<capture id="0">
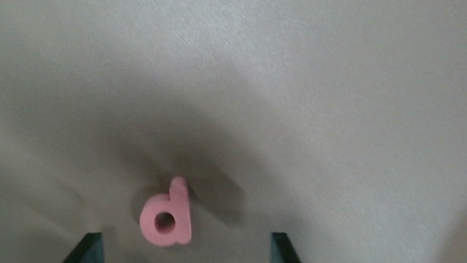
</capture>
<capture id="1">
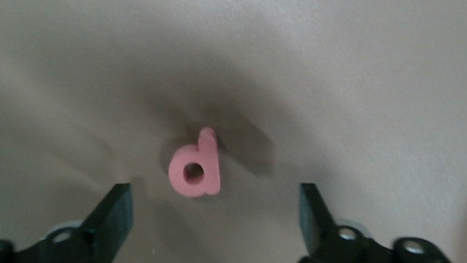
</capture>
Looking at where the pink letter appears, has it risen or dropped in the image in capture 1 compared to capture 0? risen
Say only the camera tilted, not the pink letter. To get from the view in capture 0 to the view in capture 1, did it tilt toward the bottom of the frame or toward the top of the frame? toward the bottom of the frame
